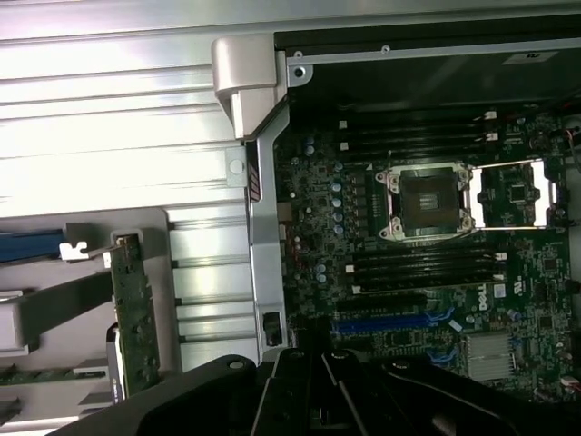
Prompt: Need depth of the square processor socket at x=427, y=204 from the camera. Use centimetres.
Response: 35.3 cm or so.

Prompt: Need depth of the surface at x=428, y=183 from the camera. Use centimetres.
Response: 35.2 cm or so.

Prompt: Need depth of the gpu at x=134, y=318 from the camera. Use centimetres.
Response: 31.1 cm or so.

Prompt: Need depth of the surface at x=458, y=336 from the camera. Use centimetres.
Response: 35.9 cm or so.

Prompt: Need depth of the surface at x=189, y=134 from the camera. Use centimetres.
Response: 36.6 cm or so.

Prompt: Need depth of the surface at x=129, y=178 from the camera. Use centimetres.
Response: 36.8 cm or so.

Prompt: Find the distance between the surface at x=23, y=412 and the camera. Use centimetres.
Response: That's 36.7 cm.

